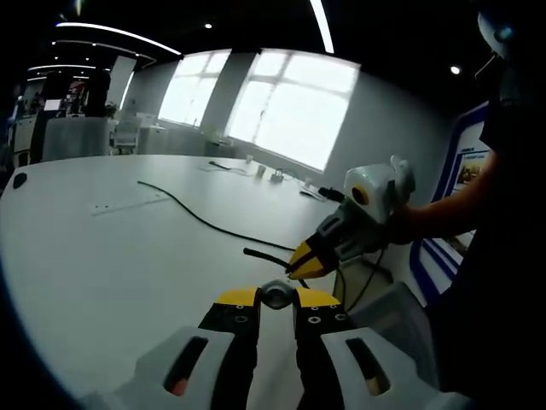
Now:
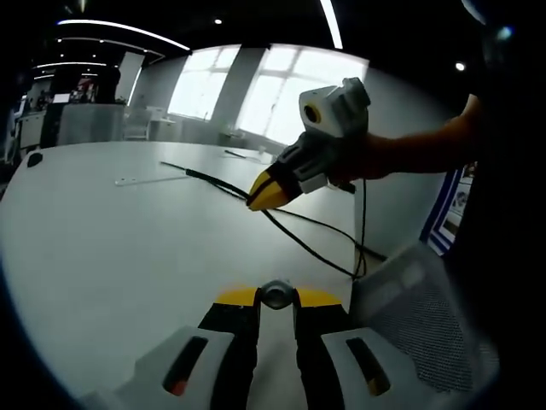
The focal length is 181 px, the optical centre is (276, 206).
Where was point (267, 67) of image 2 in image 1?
[257, 73]
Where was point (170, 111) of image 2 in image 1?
[160, 117]
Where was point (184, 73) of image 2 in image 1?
[175, 78]
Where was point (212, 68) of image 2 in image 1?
[202, 73]
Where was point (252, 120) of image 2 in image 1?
[240, 127]
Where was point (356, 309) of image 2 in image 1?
hidden
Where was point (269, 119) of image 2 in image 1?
[257, 126]
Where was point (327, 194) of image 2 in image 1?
[312, 205]
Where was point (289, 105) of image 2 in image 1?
[278, 112]
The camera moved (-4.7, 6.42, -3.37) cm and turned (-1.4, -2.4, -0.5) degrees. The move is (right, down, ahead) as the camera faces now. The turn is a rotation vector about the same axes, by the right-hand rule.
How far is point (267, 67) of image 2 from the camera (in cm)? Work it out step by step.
Same point in image 1: (257, 73)
Lens distortion: too large to triangulate
Depth: about 247.9 cm
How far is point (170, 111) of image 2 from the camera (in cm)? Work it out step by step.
Same point in image 1: (160, 117)
Lens distortion: too large to triangulate
Depth: about 366.9 cm
